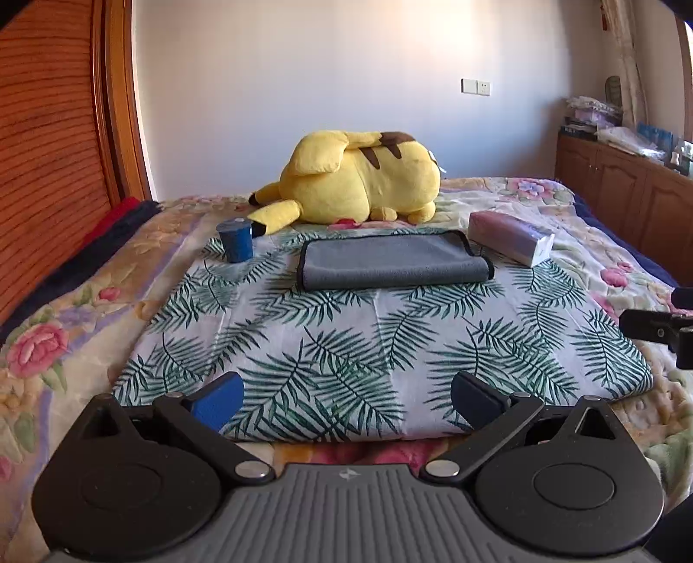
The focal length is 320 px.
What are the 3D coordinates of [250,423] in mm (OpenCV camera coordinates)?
(-91, 112, 268)

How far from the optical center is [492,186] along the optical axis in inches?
38.14

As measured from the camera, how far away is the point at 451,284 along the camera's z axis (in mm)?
465

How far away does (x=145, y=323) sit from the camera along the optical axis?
431 mm

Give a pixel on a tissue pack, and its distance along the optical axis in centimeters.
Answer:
(511,238), 52.3 centimeters

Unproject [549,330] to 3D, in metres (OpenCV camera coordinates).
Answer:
(0.262, 0.040, 0.365)

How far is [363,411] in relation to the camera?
0.277 meters

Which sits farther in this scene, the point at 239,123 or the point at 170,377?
the point at 239,123

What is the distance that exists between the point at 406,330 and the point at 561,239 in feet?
1.846

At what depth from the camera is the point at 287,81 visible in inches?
54.55

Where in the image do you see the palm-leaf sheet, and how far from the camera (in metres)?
(390, 338), 0.371 metres

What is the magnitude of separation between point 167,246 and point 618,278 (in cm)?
98.2

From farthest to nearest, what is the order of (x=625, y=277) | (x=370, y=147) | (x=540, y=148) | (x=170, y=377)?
(x=540, y=148), (x=370, y=147), (x=625, y=277), (x=170, y=377)

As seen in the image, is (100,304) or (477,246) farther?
(477,246)

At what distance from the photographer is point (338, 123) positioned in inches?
60.23

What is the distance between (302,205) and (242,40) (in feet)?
4.459

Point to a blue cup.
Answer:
(234, 239)

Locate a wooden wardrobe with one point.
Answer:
(47,143)

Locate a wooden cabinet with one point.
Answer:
(624, 190)

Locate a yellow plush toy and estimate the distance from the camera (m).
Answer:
(359,186), 0.706 m

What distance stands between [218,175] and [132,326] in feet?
4.963

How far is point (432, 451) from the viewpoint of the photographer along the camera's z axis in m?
0.252

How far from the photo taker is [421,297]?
441 mm
